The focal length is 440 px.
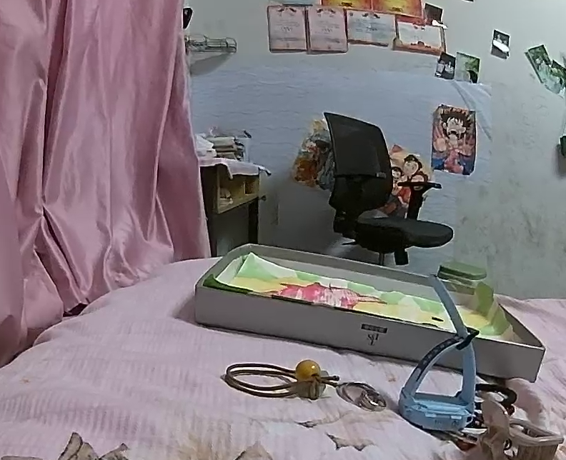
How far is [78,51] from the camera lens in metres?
0.955

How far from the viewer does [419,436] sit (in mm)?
254

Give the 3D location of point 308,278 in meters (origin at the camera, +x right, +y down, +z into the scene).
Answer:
(0.035, 0.066, 0.599)

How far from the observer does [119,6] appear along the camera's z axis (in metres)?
1.153

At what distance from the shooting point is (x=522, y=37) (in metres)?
2.135

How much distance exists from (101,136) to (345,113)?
1511 millimetres

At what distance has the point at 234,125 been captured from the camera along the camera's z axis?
7.643 feet

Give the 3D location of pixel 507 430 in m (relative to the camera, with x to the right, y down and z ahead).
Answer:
(0.140, 0.109, 0.221)

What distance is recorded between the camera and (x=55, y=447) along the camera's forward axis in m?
0.170

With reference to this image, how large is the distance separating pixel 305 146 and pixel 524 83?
1.353 m

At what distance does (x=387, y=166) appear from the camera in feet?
7.189

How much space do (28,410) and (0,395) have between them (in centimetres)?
3.5

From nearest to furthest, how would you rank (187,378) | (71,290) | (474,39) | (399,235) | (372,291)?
(187,378) < (372,291) < (71,290) < (399,235) < (474,39)

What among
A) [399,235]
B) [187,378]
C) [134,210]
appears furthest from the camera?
[399,235]

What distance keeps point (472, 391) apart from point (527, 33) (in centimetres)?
263.6

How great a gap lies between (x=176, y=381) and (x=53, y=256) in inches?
25.57

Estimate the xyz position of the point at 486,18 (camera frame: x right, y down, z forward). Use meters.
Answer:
(1.179, -1.285, 2.146)

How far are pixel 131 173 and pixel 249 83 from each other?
1.371 meters

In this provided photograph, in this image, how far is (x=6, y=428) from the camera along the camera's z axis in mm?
184

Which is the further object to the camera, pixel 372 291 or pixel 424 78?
pixel 424 78

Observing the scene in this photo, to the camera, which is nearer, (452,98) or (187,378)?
(187,378)

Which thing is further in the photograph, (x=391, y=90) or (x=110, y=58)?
(x=391, y=90)

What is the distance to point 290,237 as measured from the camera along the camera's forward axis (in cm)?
237.1
